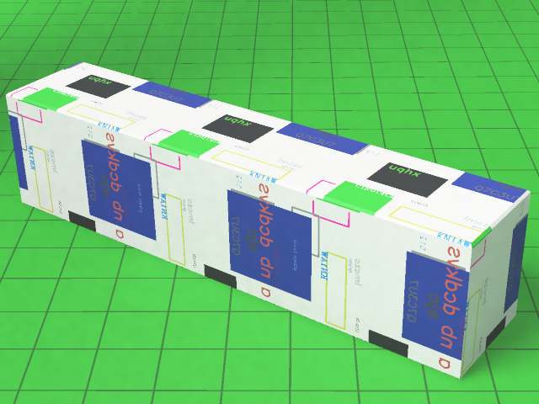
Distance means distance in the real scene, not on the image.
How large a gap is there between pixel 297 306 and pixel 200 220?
0.043 metres

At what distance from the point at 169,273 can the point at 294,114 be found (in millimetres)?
139

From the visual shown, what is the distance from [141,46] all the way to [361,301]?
0.279 metres

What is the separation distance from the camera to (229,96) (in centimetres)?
49.2

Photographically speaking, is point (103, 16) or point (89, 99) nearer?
point (89, 99)

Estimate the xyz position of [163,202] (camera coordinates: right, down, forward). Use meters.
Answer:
(-0.036, 0.000, 0.352)

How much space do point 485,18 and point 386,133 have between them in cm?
16.3

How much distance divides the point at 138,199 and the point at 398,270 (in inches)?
4.06

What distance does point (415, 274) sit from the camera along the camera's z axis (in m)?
0.298

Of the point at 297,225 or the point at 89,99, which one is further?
the point at 89,99

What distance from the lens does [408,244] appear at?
295mm

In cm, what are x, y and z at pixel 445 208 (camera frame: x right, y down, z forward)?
(5.1, 0.2, 30.0)

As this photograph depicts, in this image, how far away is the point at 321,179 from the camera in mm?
317

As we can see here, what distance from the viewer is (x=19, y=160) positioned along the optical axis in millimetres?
392

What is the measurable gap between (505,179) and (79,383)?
0.195m

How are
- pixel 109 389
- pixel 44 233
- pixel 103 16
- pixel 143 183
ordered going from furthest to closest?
pixel 103 16
pixel 44 233
pixel 143 183
pixel 109 389

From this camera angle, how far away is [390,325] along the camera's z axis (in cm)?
31.2

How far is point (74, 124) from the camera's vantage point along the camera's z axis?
0.363m

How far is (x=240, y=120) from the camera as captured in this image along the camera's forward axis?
0.356 metres

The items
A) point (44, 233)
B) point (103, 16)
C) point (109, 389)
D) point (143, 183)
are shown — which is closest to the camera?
point (109, 389)

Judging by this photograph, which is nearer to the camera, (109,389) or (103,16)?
(109,389)

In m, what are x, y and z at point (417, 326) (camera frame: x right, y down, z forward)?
(0.044, 0.037, 0.306)

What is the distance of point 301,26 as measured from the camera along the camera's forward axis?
0.575 metres
